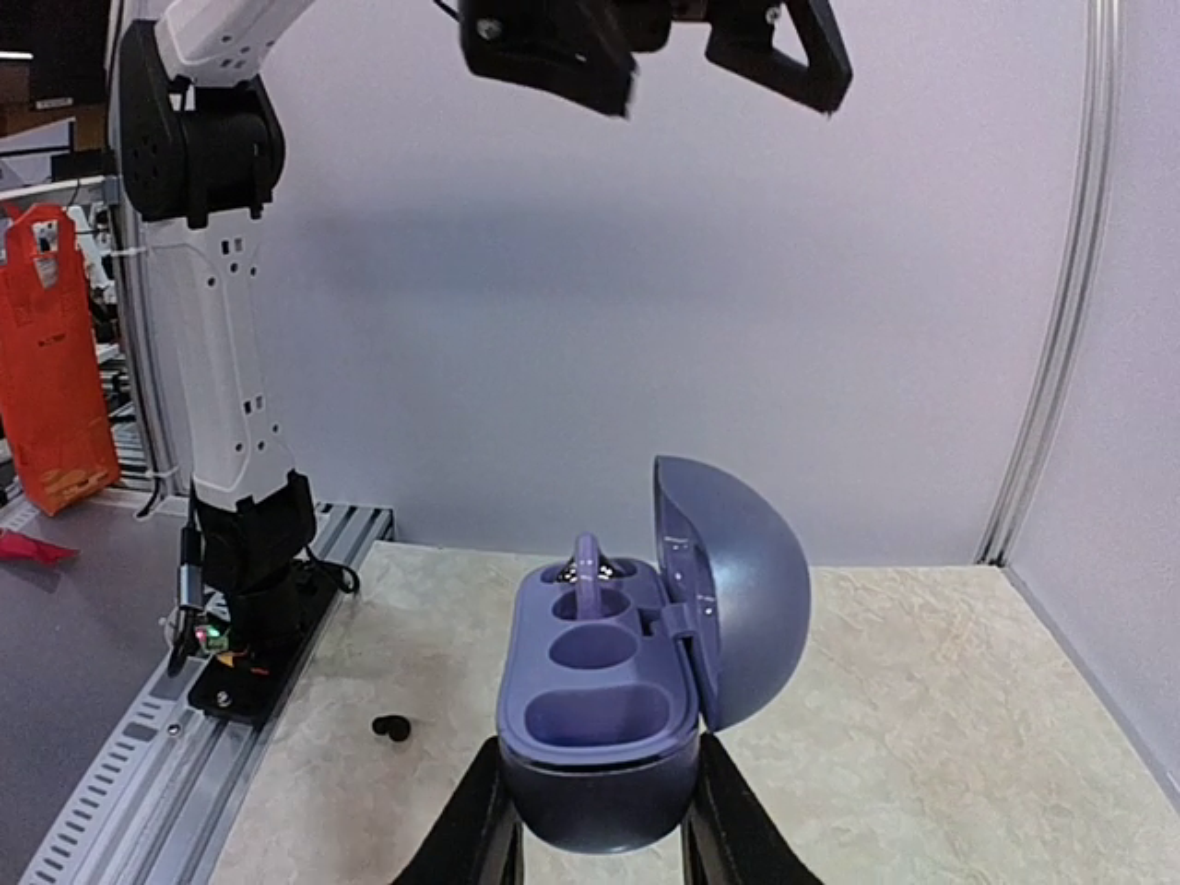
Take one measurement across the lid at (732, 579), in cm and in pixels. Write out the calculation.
True size ≈ 2.2 cm
Edges: (673, 597), (805, 558)
Size in pixels = √((805 − 673)² + (597 − 558)²) = 138 px
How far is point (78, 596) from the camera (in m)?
0.458
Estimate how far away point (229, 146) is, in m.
0.298
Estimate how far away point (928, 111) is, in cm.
48.8
